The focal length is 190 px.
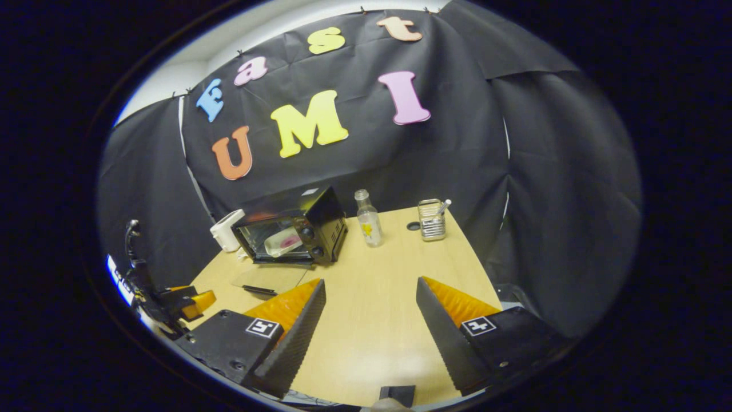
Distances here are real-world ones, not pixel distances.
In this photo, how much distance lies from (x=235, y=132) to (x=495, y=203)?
1.44 m

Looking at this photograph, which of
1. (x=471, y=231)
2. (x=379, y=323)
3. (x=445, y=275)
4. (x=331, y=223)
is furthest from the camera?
(x=471, y=231)

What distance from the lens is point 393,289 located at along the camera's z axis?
0.38 m

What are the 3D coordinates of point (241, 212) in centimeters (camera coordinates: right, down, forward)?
(-67.6, 1.0, 82.5)

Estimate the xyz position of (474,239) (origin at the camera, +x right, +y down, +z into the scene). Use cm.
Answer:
(57.1, 17.2, 84.0)

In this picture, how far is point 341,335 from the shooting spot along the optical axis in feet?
0.93

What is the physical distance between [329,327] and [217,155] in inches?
45.98

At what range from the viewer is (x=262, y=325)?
6.3 cm

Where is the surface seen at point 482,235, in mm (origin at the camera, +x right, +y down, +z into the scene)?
(620, 148, 826)

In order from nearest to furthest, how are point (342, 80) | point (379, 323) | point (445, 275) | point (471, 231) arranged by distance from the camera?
point (379, 323) < point (445, 275) < point (342, 80) < point (471, 231)

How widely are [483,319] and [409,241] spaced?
18.39 inches

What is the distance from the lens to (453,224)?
53.8 cm

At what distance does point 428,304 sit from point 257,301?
0.53 m

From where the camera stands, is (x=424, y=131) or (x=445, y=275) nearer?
(x=445, y=275)

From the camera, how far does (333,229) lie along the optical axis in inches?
21.89

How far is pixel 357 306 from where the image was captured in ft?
1.15

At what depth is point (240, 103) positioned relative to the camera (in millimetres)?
651

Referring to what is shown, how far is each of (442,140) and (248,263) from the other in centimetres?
100.3

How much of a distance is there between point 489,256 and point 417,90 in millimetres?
1062

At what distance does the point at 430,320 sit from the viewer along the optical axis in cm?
9.9

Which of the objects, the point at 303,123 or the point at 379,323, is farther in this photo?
the point at 303,123

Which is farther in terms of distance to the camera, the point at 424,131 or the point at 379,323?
the point at 424,131

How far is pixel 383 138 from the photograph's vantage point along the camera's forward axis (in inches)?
28.02
